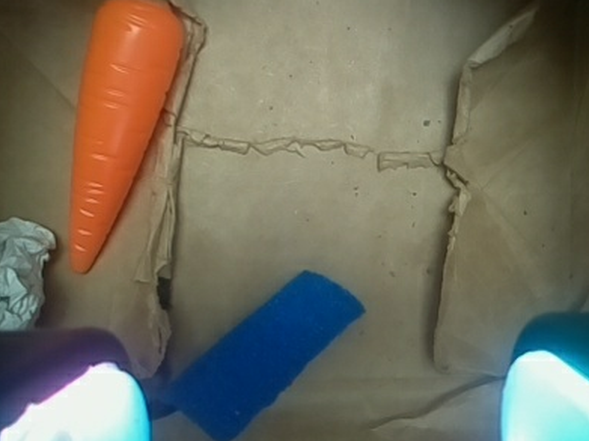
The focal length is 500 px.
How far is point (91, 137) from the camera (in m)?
0.161
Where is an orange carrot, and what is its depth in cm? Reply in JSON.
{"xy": [137, 30], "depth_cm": 15.5}
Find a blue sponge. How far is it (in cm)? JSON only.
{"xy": [258, 360], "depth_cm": 16.9}
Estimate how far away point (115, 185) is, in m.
0.168
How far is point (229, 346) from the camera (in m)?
0.169
